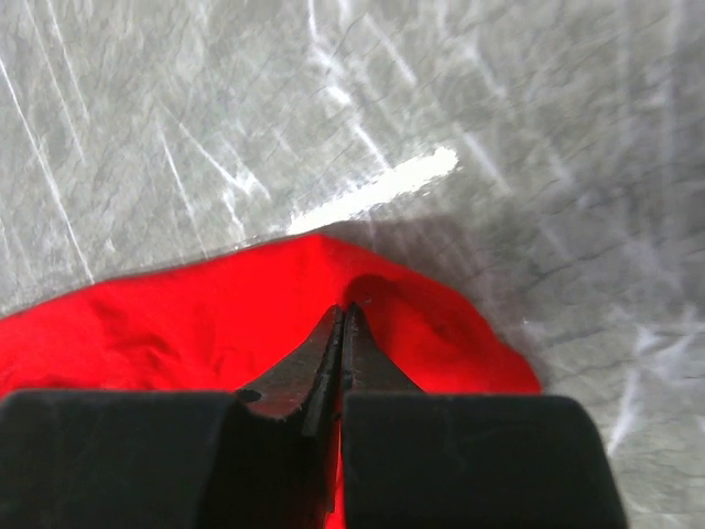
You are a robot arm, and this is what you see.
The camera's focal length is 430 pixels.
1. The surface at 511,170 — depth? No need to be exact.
About 131 millimetres.
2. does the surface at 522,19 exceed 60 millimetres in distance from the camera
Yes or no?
Yes.
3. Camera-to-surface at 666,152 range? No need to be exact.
About 111 millimetres.
